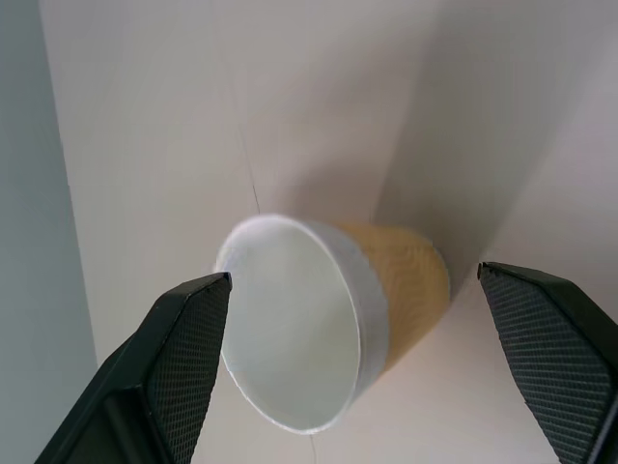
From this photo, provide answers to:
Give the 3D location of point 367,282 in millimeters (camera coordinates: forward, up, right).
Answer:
(122, -16, 19)

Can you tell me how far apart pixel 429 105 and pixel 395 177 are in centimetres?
3.8

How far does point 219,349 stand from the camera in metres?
0.094

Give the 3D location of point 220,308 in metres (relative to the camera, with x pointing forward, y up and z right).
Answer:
(0.096, -0.019, -0.022)

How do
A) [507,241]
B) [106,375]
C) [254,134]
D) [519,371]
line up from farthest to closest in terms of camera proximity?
[254,134] > [507,241] > [519,371] > [106,375]

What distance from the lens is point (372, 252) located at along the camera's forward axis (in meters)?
0.137

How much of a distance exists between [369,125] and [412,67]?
3.5 centimetres

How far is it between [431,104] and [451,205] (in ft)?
0.159

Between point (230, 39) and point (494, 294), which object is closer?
point (494, 294)

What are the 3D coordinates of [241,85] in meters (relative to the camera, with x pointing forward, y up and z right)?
(0.269, 0.105, -0.048)

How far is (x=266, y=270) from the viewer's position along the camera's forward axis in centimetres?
15.2

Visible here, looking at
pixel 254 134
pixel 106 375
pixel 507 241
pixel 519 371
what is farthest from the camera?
pixel 254 134

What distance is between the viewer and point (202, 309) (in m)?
0.082

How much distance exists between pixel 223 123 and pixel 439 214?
0.591 ft

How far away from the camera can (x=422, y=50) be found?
0.178 m

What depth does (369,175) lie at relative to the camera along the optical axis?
0.676ft

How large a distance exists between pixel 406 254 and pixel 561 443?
3.58 inches

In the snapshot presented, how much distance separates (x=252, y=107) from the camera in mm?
263

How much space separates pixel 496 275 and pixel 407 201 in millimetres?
99

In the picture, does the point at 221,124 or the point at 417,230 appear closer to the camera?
the point at 417,230

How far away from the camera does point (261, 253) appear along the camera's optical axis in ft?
0.490

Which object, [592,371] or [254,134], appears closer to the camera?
[592,371]

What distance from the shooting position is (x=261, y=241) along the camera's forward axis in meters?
0.147
